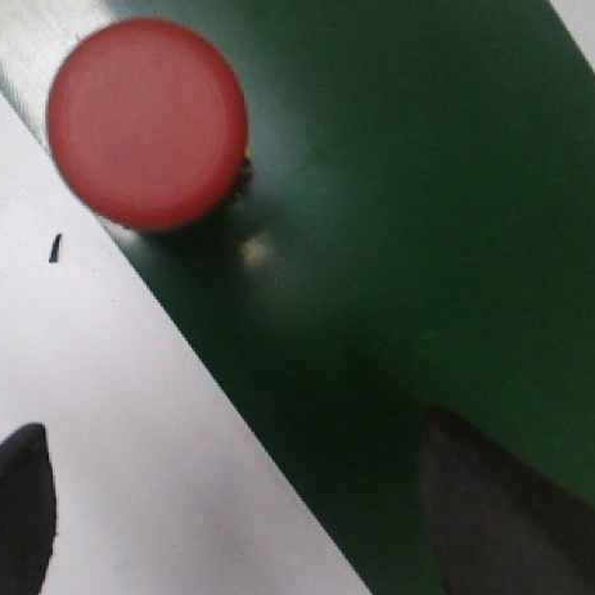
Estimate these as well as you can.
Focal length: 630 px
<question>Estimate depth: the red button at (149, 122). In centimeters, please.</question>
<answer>8.5 centimeters.</answer>
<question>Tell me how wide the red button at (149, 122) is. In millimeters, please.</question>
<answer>27 millimeters.</answer>
